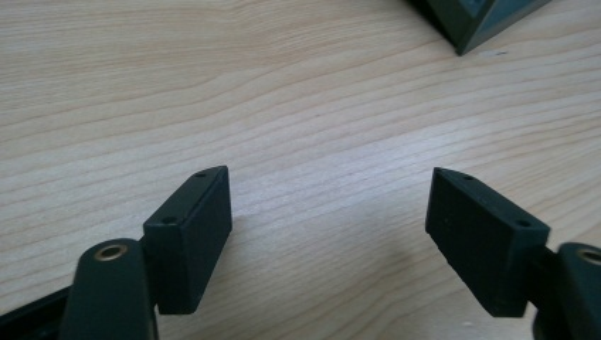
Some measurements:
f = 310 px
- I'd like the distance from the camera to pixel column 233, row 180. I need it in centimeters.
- About 12.4 cm from the camera.
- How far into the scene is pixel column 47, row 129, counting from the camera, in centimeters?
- The depth is 12.6 cm.
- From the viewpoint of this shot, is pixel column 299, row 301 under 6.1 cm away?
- No.
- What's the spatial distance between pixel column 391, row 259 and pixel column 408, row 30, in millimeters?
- About 134 mm.
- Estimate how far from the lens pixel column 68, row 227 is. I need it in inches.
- I'd say 4.3 in.
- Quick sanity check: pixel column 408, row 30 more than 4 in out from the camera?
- Yes.
